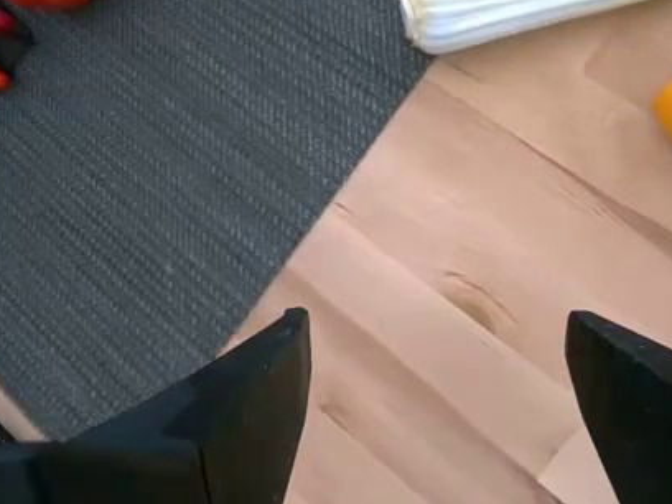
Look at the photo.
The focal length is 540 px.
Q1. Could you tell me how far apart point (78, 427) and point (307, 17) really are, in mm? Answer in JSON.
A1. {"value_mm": 289}

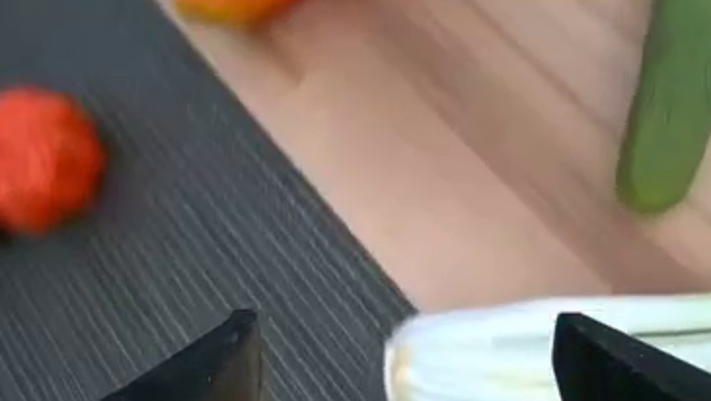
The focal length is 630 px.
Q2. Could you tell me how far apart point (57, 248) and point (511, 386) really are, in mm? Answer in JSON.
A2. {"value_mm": 277}

